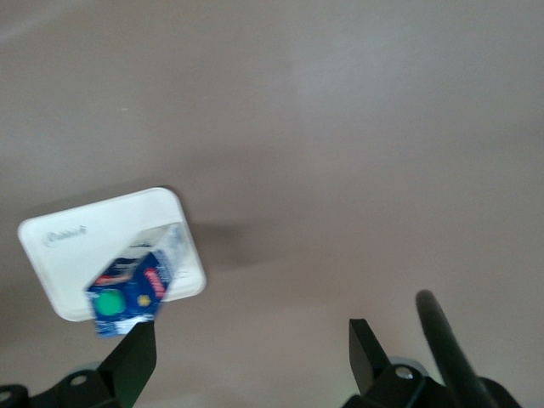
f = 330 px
Depth-wise, of the spot at (148, 237) and the spot at (25, 332), the nearer is the spot at (148, 237).
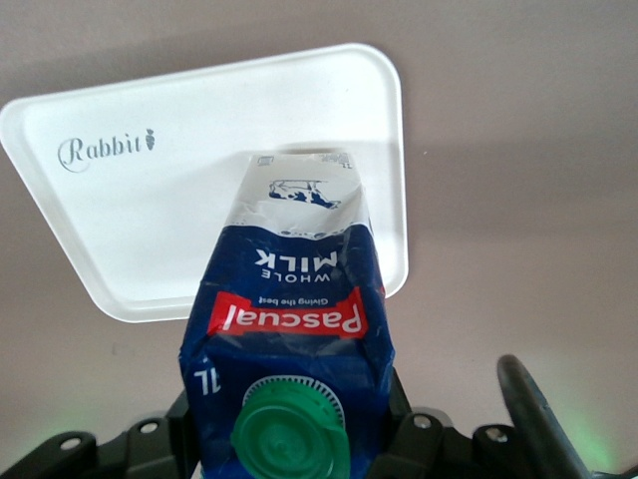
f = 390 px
Depth-wise, of the spot at (130, 137) and the spot at (262, 243), the nearer is the spot at (262, 243).
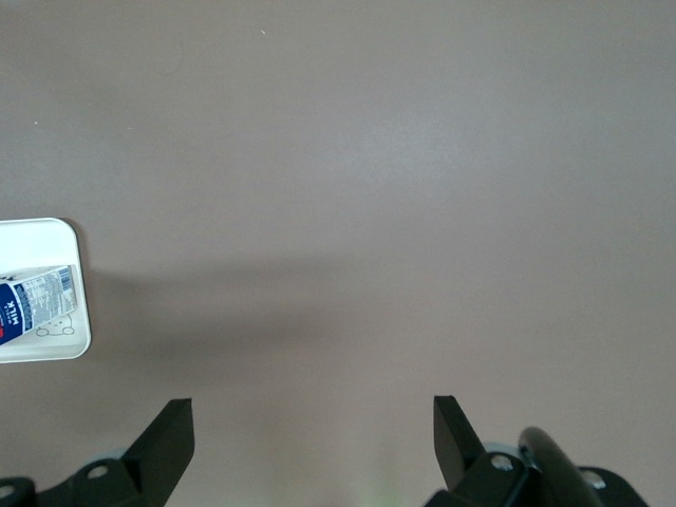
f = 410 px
Depth-wise, of the spot at (210, 473) and the spot at (554, 465), the nearer is the spot at (554, 465).
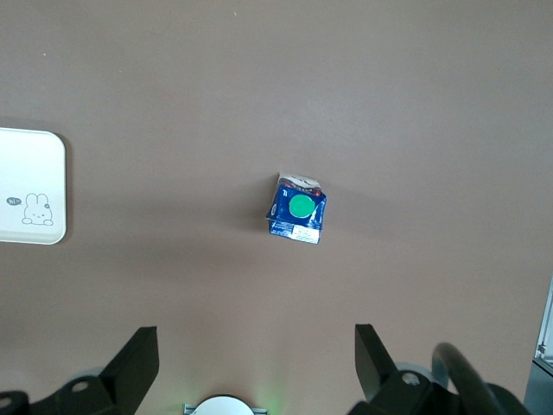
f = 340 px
Depth-wise, of the spot at (409, 372) and the spot at (158, 145), the nearer is the spot at (409, 372).
